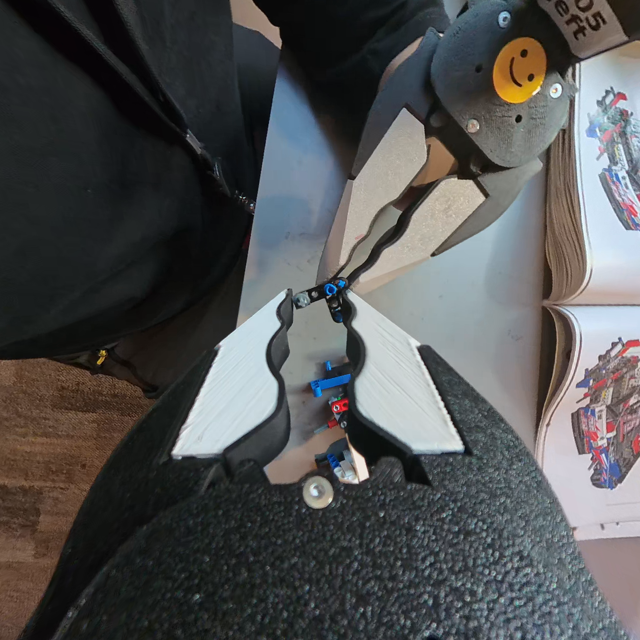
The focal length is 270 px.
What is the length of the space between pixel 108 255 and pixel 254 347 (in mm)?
140

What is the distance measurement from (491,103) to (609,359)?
0.27 m

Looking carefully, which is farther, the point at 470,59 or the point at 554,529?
the point at 470,59

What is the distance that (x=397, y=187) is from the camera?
14.1cm

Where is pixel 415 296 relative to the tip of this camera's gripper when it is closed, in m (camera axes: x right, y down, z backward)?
(0.094, -0.009, -0.109)

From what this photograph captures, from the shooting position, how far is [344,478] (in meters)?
0.22

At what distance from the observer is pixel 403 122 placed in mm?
133

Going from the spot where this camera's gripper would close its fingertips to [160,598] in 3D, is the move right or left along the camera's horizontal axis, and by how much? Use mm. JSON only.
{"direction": "left", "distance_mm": 23}

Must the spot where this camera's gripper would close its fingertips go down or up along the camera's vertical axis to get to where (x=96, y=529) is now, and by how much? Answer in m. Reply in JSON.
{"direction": "down", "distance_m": 0.053}

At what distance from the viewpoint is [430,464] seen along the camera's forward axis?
2.38 inches

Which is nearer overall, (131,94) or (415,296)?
(131,94)

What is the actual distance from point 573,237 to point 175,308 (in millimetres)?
386

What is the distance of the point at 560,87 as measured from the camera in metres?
0.13

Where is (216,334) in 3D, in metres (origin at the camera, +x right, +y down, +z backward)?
(-0.126, 0.018, -0.325)

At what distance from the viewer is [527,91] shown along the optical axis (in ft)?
0.42

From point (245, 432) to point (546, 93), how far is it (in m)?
0.20

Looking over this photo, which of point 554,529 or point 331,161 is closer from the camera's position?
point 554,529

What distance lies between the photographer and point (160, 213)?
18.5cm

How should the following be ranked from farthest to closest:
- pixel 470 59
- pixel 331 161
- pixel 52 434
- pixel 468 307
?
pixel 52 434
pixel 468 307
pixel 331 161
pixel 470 59

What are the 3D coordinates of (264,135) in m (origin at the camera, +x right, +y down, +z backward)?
(-0.056, -0.188, -0.273)

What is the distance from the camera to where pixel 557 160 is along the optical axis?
0.852 feet

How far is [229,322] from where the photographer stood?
32.3 centimetres

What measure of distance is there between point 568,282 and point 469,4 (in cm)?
23.7

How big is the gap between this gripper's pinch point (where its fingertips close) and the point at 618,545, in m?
0.46

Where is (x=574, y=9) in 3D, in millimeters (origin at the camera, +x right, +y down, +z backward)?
(101, -123, -106)

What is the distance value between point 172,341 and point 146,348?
31 millimetres

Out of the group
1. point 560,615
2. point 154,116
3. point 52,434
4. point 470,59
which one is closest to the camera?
point 560,615
